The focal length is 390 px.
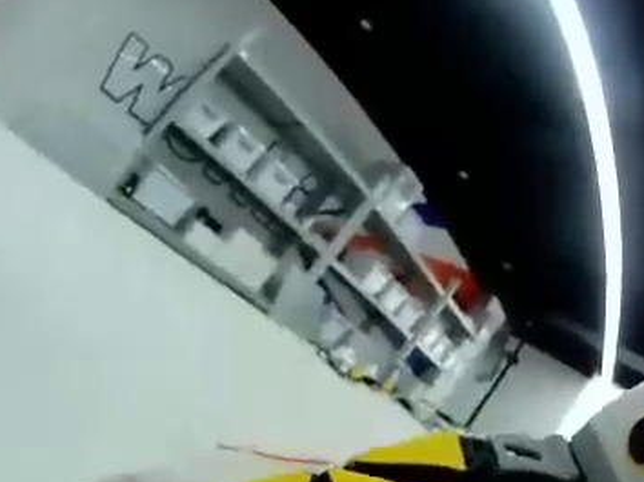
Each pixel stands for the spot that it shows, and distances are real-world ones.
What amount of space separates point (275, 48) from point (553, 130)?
2233mm

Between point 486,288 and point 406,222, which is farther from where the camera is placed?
point 486,288

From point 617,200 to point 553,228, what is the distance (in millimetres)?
1334

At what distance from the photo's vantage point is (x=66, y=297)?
0.297 m

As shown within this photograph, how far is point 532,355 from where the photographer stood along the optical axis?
479.9 centimetres

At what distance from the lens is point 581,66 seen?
150.9 centimetres

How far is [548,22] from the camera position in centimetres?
174.2

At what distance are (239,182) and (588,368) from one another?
187.81 inches

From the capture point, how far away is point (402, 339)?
439.2 cm

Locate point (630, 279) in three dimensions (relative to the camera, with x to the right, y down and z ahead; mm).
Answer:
(3013, 234, 2897)

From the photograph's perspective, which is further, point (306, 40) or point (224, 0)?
point (306, 40)

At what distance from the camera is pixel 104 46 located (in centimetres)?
211.6

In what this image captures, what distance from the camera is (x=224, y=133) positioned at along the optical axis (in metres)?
2.443

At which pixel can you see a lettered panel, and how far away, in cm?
(120, 75), 226.6 cm

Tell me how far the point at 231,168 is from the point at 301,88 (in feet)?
3.949

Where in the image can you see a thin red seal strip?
(271, 455)

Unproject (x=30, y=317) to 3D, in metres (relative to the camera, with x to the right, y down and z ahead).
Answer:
(-0.212, 0.046, 0.219)

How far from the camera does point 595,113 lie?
1.678m

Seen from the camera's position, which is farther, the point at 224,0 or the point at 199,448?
the point at 224,0
